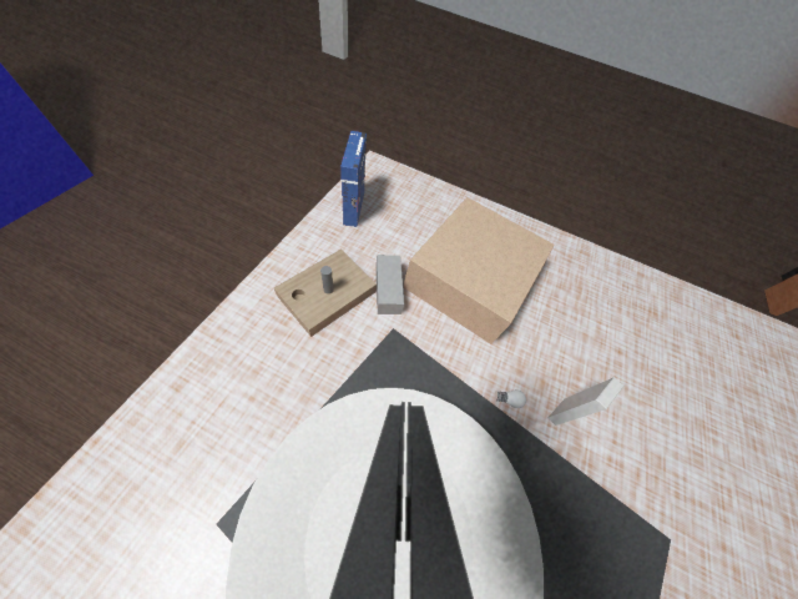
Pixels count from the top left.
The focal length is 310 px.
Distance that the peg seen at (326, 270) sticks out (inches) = 1.7 in
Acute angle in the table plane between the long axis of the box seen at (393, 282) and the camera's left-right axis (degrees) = 87°
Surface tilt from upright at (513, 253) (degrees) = 90°
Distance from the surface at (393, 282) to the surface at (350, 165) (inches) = 6.3 in
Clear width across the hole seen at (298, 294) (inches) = 0.6 in
